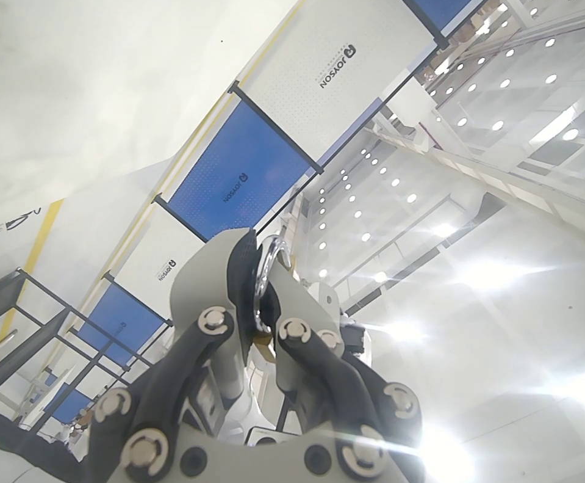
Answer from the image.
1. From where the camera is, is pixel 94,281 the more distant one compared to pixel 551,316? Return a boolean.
false
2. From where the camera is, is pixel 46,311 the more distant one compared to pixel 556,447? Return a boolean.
false
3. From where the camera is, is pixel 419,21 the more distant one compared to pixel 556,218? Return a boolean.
false
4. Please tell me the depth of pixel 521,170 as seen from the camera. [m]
5.99
